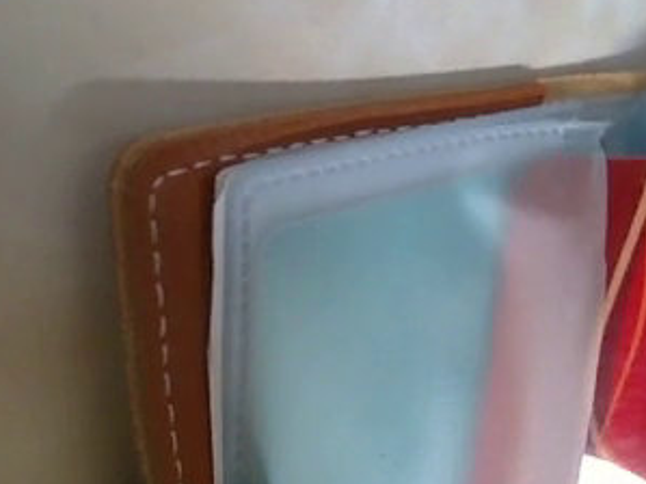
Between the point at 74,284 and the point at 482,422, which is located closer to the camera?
the point at 74,284

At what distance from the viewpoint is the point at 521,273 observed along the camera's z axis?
0.109 meters

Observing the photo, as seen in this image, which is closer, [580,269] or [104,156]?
[104,156]

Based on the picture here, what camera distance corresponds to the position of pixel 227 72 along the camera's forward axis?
0.082 meters

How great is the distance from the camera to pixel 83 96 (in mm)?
73

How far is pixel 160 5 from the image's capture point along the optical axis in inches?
2.96

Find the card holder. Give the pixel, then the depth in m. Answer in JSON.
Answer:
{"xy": [169, 271], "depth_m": 0.078}

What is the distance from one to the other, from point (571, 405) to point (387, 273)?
0.126 ft

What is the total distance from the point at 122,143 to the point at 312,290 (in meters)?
0.027

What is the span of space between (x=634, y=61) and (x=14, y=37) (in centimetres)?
8.5

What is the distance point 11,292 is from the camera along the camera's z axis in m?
0.075

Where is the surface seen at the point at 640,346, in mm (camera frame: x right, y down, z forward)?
(41, 14, 119)

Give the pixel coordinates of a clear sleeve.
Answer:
(392, 338)

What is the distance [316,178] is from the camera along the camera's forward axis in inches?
3.40

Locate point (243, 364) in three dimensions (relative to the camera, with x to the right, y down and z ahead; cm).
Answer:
(-0.8, 1.2, 8.7)

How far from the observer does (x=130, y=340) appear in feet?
0.259

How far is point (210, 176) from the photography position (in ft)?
0.258
